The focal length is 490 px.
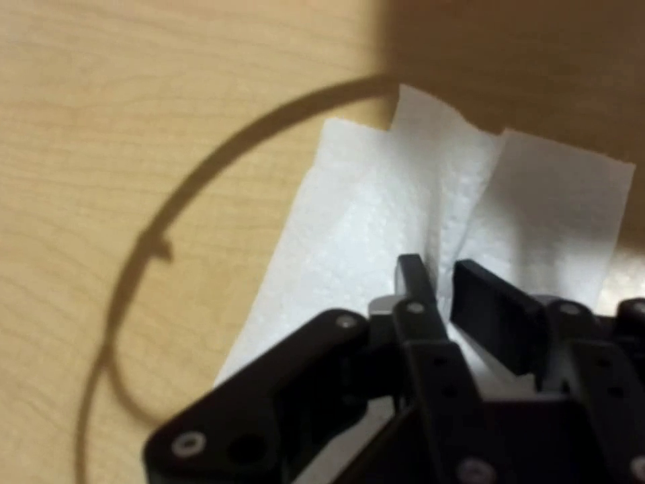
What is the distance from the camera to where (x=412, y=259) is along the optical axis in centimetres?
16.4

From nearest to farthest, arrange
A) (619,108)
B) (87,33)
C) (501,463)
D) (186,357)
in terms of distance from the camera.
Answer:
1. (501,463)
2. (619,108)
3. (186,357)
4. (87,33)

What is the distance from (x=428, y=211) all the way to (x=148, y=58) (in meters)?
0.17

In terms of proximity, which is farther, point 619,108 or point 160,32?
point 160,32

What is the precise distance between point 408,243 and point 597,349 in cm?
8.7

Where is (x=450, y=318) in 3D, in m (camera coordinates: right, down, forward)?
(0.043, 0.026, 0.164)

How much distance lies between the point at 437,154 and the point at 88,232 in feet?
0.56

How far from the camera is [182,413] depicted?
0.09 m

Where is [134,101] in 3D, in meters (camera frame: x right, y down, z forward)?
(-0.092, -0.069, 0.250)

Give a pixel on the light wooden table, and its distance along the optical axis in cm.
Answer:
[26,169], 27.0 cm

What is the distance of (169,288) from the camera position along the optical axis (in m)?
0.22

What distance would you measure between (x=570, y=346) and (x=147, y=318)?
0.18 metres

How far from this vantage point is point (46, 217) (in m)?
0.26

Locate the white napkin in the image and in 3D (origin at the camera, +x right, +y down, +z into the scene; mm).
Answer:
(355, 215), at (13, -10, 190)

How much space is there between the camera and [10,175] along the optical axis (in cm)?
27.4

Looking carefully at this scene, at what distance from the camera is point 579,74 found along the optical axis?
17.3 cm

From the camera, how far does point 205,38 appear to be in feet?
0.79

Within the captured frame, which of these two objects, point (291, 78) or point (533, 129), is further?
point (291, 78)

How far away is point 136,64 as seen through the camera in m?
0.26
